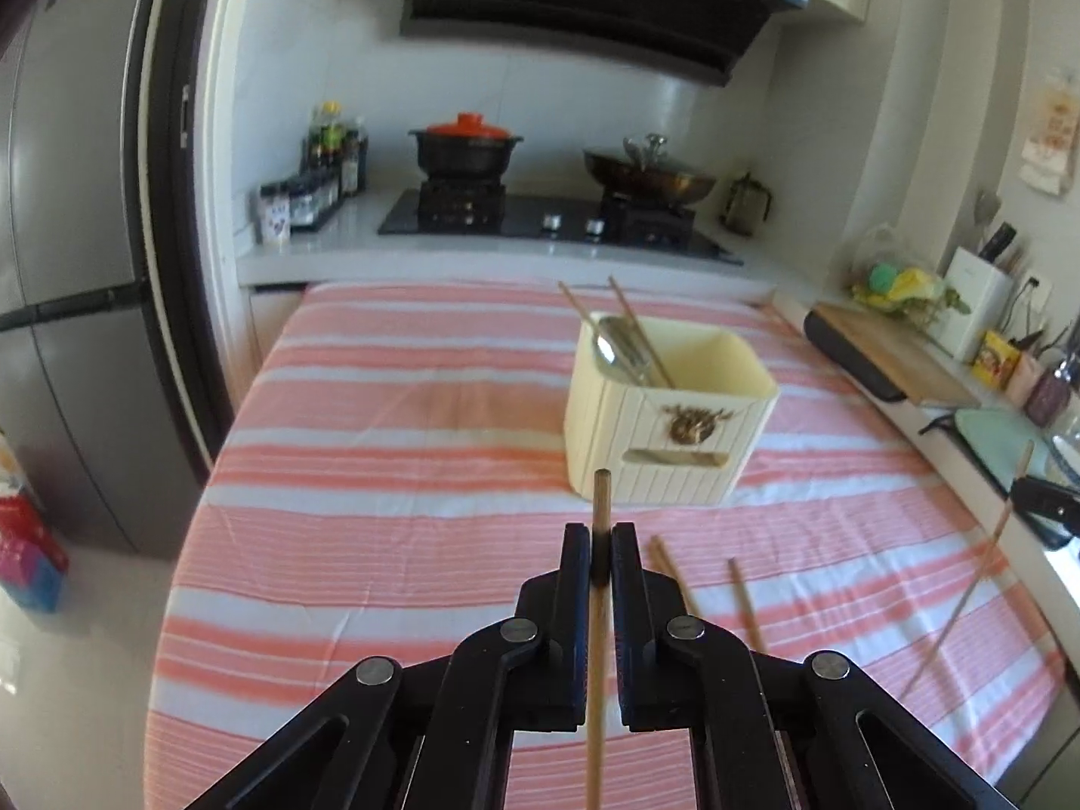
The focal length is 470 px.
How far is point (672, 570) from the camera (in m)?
0.361
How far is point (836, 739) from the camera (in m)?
0.044
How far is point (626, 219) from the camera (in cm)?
97.6
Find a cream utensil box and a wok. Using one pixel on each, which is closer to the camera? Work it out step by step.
Cream utensil box: at (680, 445), depth ≈ 37.6 cm
Wok: at (643, 172), depth ≈ 86.7 cm
Compare the depths: 37.6 < 86.7
Closer to the camera: cream utensil box
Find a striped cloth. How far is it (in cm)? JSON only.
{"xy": [387, 492], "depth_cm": 36.6}
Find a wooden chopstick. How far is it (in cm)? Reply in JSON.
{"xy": [982, 567], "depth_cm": 40.7}
